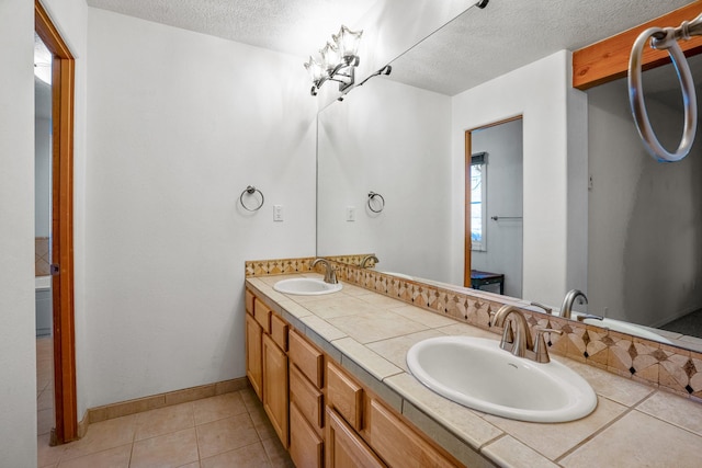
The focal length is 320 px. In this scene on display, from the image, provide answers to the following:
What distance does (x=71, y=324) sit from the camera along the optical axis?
1702 millimetres

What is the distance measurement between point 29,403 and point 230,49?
7.03 ft

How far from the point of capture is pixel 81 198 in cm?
180

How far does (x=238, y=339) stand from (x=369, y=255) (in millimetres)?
1121

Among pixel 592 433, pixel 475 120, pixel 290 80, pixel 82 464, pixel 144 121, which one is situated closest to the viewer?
pixel 592 433

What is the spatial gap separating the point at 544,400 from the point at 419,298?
0.73 metres

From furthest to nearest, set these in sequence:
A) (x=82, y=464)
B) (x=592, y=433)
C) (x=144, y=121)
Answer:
(x=144, y=121), (x=82, y=464), (x=592, y=433)

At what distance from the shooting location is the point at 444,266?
56.7 inches

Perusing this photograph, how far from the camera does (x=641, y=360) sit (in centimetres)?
79

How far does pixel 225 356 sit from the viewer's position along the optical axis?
2.23m

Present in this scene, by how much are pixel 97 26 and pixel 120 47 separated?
14 centimetres

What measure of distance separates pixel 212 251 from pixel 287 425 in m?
1.22

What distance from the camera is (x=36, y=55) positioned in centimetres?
218

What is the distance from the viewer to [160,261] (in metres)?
2.04

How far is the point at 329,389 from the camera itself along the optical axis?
1084 millimetres

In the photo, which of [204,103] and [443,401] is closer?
[443,401]

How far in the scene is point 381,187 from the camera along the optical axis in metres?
1.93

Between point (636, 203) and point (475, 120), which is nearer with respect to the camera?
point (636, 203)

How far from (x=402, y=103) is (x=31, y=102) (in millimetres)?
1541

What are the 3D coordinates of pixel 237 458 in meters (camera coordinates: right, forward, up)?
(-0.57, 1.63, -1.14)

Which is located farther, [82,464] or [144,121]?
[144,121]

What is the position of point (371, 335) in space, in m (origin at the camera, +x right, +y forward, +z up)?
(0.07, 1.14, -0.36)

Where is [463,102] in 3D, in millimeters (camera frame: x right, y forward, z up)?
(476, 1368, 557)
